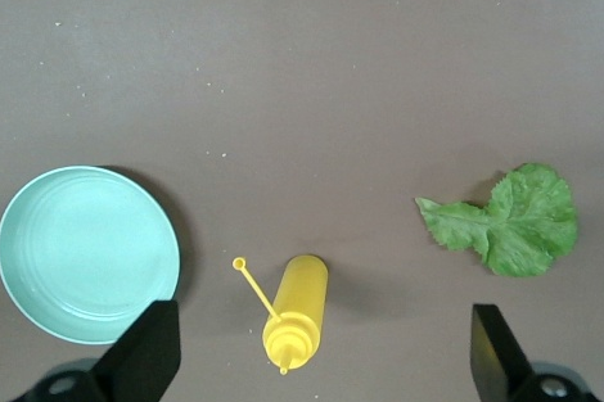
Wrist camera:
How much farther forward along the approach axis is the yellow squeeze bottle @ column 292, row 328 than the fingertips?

8.8 inches

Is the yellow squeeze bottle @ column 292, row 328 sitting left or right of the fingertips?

left

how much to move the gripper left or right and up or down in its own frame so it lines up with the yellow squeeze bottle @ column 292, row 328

1.7 inches left, then 4.9 inches down

